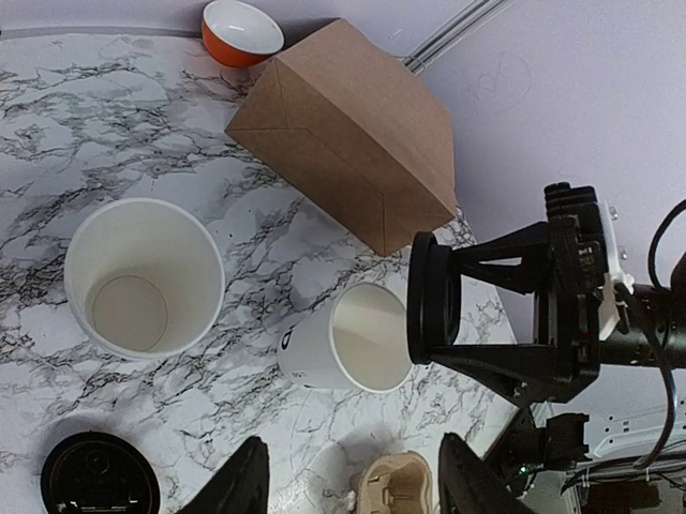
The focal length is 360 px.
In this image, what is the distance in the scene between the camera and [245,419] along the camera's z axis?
0.29 m

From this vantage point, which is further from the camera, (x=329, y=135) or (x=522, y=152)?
(x=522, y=152)

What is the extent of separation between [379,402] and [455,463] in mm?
332

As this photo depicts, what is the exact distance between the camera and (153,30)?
36.0 cm

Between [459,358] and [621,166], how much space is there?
0.56 meters

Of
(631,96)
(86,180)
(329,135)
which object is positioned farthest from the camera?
(631,96)

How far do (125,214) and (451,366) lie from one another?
21.8 centimetres

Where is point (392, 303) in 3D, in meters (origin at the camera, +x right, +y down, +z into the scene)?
(0.036, 0.033, 0.302)

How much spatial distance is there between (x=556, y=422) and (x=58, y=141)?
71.8 cm

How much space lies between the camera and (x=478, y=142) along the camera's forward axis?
681 mm

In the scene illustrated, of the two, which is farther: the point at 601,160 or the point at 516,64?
the point at 516,64

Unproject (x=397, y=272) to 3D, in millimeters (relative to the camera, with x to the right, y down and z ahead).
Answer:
(64, 11, 483)

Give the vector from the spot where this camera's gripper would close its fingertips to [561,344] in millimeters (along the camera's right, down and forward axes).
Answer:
(116, -9, 81)

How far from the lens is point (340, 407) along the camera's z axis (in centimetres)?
35.6

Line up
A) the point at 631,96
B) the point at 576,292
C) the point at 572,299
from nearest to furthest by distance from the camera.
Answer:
the point at 576,292 → the point at 572,299 → the point at 631,96

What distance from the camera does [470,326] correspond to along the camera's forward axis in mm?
552

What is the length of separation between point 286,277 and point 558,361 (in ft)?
0.89

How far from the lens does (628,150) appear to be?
480 millimetres

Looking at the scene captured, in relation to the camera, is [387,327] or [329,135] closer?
[387,327]

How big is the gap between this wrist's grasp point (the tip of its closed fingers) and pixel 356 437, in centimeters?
29.2

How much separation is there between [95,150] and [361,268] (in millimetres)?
328

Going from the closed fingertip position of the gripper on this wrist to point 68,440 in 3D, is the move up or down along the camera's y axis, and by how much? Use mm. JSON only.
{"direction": "down", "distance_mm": 71}

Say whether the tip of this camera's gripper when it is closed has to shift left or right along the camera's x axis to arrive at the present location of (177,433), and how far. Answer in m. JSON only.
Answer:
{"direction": "left", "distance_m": 0.141}

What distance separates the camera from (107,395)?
226 mm

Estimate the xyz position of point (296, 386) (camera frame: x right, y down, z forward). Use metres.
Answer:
(-0.052, 0.118, 0.335)

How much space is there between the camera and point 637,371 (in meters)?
0.54

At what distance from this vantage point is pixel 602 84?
0.48 m
